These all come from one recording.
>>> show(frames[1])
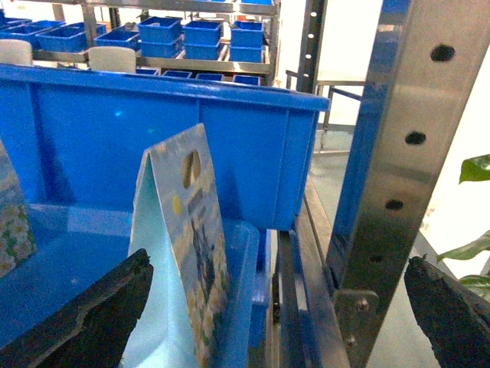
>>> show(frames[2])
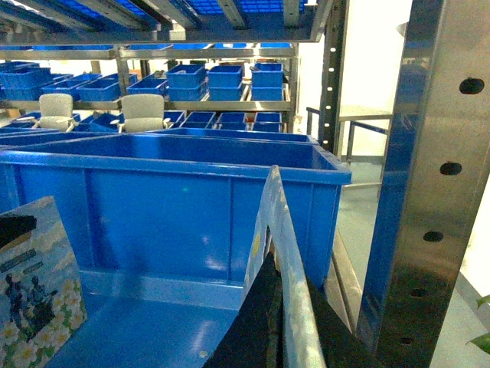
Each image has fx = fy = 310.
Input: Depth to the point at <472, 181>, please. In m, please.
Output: About 0.196 metres
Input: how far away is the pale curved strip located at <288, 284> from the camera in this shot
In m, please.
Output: About 0.078 metres
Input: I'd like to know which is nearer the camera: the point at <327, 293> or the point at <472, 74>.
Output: The point at <472, 74>
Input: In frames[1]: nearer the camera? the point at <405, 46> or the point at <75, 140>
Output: The point at <405, 46>
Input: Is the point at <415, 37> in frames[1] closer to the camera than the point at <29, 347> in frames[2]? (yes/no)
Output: Yes
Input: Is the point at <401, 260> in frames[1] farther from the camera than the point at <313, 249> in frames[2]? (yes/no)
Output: No
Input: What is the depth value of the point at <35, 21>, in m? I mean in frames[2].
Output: About 0.853 metres
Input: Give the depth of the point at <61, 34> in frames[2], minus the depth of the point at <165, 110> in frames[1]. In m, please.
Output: 0.585 metres
